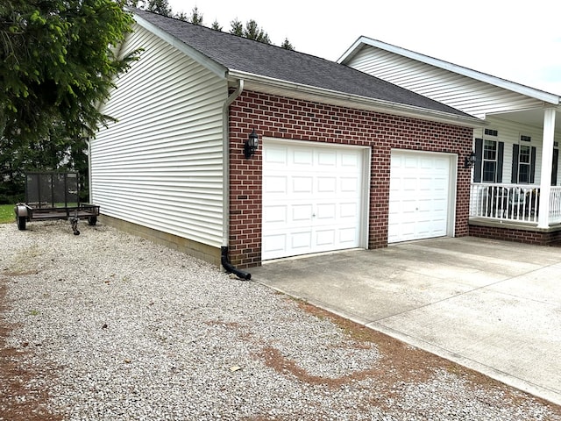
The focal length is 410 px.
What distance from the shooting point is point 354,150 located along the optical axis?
830 cm

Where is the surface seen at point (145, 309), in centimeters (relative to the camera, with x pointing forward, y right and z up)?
(472, -155, -114)

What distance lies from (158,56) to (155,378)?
7.23 meters

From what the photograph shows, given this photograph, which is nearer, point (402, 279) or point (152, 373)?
point (152, 373)

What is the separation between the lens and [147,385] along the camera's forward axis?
116 inches

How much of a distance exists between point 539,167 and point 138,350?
14.7 metres

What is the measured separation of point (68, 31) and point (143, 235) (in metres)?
6.85

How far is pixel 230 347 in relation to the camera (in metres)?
3.66

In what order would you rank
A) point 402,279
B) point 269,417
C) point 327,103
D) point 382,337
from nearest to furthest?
point 269,417 < point 382,337 < point 402,279 < point 327,103

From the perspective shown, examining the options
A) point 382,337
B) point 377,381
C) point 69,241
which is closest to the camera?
point 377,381

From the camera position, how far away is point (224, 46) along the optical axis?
8.21 m

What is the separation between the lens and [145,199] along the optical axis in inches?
382

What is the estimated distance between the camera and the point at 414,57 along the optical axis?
38.7 feet

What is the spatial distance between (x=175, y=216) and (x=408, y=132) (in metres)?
5.28

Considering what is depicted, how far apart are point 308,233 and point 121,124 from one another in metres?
6.40

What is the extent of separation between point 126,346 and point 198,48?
516 cm

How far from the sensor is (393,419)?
102 inches

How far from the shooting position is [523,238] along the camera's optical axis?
32.3 feet

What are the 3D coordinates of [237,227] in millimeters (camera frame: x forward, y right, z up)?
(6539, -692, -273)

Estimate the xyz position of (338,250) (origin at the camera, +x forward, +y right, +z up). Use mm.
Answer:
(8273, 1176, -805)

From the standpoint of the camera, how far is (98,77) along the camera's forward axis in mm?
4488

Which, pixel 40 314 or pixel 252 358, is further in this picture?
pixel 40 314

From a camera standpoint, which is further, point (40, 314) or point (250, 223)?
point (250, 223)
